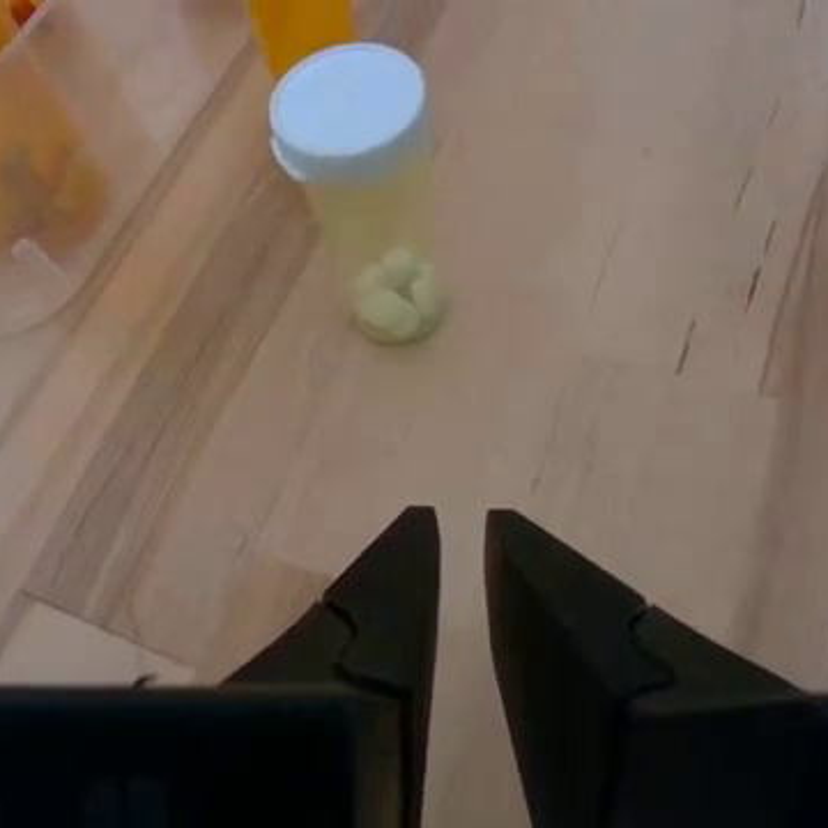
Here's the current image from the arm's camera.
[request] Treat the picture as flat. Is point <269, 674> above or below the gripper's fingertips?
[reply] In the picture, point <269, 674> is below the gripper's fingertips.
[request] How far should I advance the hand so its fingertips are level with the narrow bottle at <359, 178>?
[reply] Close to 3.1 centimeters.
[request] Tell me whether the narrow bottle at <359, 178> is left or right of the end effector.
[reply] Looks like left.
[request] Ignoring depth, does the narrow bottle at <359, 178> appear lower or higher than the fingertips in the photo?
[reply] The narrow bottle at <359, 178> is higher in the photo.
